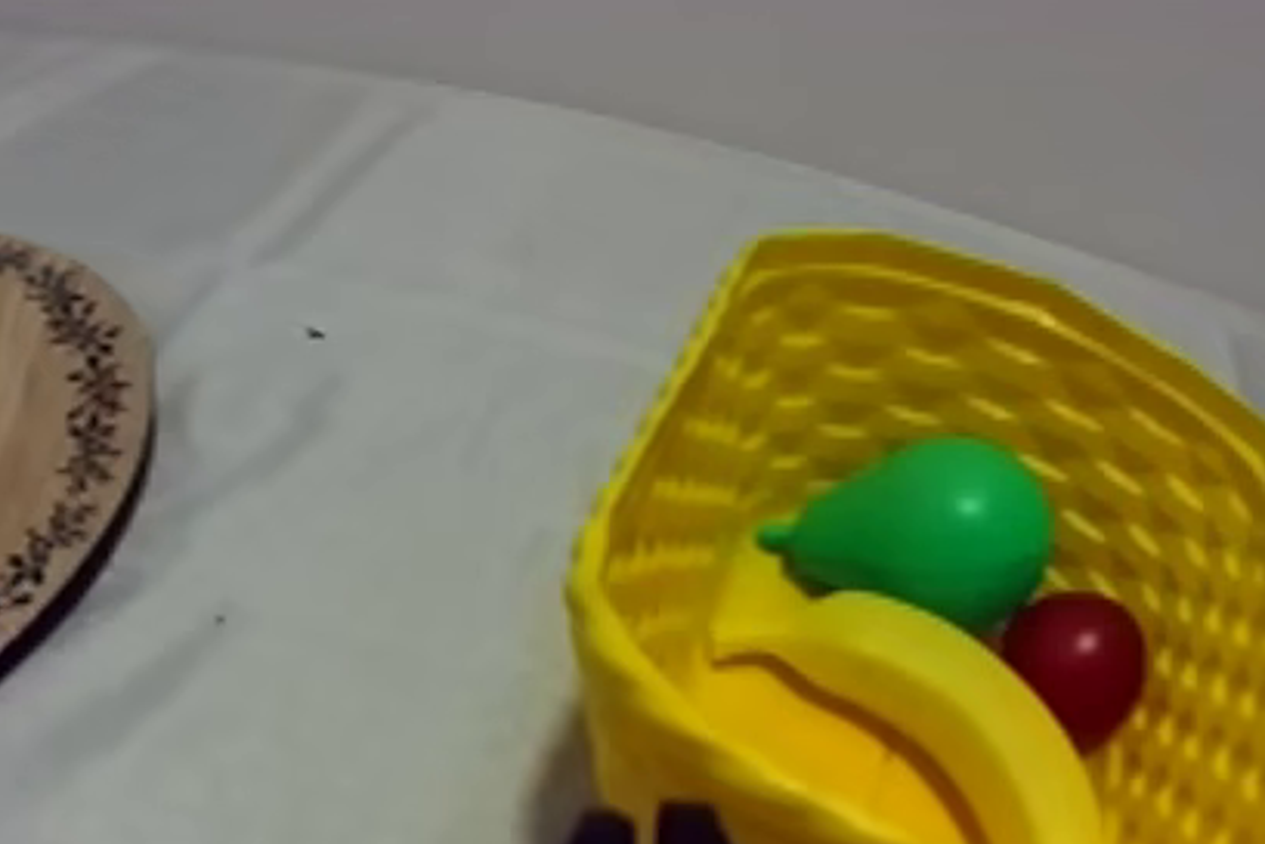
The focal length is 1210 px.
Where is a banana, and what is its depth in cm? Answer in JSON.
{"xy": [870, 647], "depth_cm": 32.9}
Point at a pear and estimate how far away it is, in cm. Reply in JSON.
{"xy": [929, 530], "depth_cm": 34.4}
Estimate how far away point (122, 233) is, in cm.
46.0
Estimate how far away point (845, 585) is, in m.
0.363
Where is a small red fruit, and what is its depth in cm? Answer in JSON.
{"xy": [1074, 647], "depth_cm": 33.5}
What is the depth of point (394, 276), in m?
0.469
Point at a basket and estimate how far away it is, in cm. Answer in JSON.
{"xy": [879, 344], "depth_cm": 36.3}
